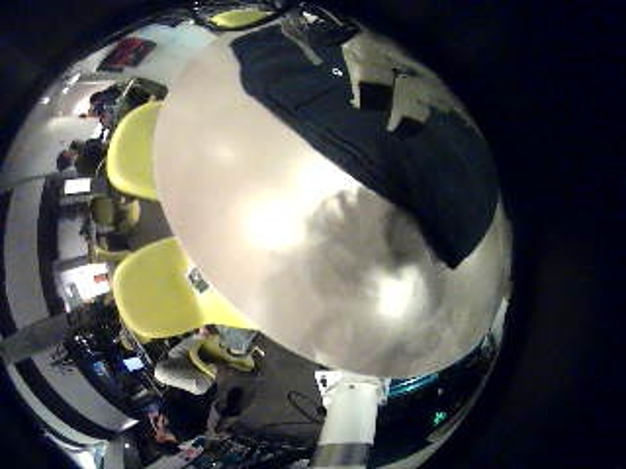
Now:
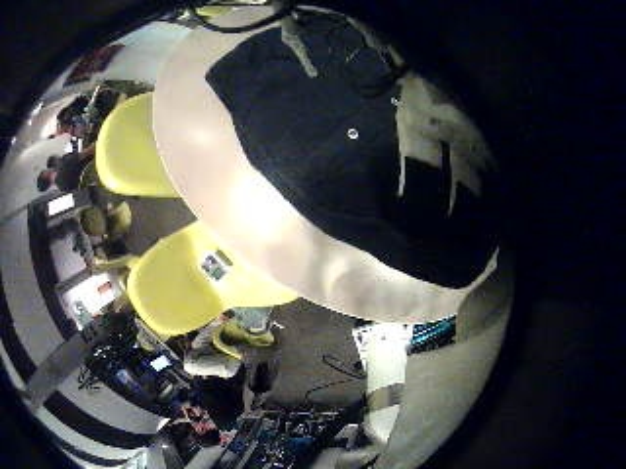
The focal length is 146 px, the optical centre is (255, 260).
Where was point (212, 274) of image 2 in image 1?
[196, 286]
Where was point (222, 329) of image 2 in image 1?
[202, 343]
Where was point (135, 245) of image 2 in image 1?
[136, 242]
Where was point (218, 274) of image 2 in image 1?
[202, 287]
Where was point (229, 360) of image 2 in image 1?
[202, 377]
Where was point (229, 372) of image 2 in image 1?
[200, 389]
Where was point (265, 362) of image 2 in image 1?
[239, 386]
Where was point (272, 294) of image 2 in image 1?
[251, 317]
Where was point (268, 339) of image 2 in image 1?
[248, 363]
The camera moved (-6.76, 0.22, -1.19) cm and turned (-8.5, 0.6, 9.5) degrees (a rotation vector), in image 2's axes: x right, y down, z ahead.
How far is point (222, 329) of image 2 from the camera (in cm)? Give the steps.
Same point in image 1: (202, 343)
Lens distortion: too large to triangulate
Estimated depth: about 128.3 cm
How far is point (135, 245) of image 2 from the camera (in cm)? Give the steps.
Same point in image 1: (136, 242)
Lens distortion: too large to triangulate
Estimated depth: about 217.5 cm
